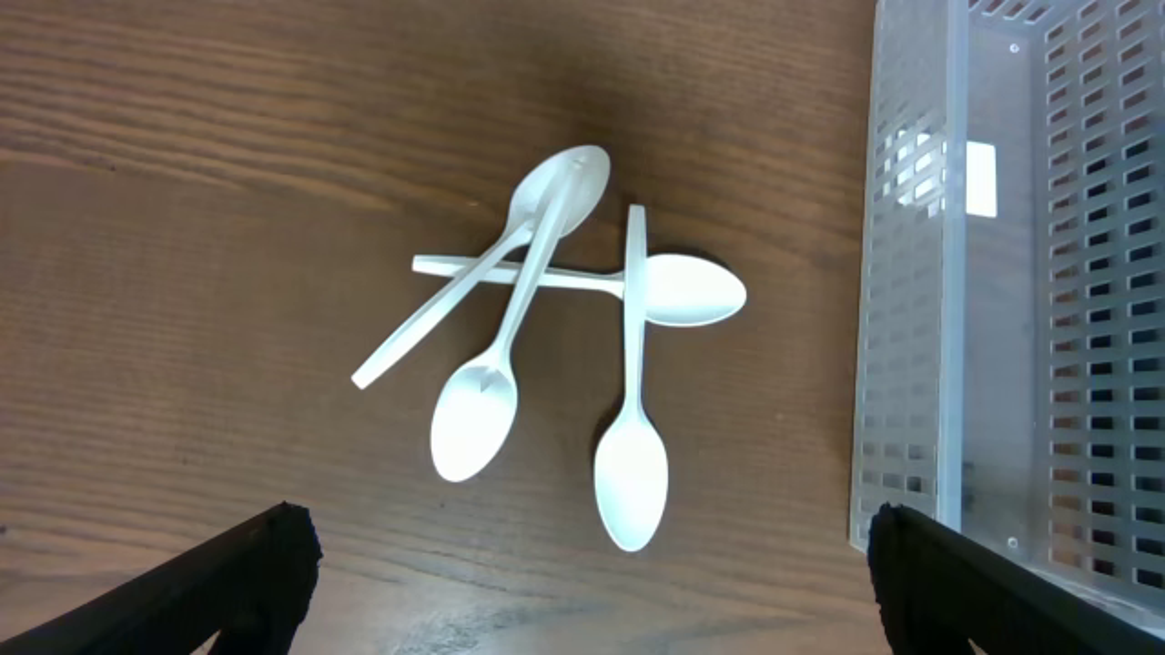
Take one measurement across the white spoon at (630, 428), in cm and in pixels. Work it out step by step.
Real span ≈ 16.9 cm
Opposite edges: (630, 208), (630, 550)
Span in pixels = 550 - 208 = 342 px
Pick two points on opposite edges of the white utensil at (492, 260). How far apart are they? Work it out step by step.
Real span ≈ 16.7 cm
Opposite edges: (366, 387), (601, 151)
Span in pixels = sqrt((601 - 366)^2 + (387 - 151)^2) = 333 px
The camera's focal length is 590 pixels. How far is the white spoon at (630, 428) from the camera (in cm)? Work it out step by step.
Distance = focal length * real span / span in pixels = 590 * 16.9 / 342 = 29.2 cm
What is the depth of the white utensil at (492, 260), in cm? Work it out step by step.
Distance = focal length * real span / span in pixels = 590 * 16.7 / 333 = 29.6 cm
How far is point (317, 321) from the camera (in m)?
0.291
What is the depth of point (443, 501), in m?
0.284
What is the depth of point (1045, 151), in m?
0.338
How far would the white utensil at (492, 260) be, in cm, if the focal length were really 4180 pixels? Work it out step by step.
Distance = focal length * real span / span in pixels = 4180 * 16.7 / 333 = 209.6 cm
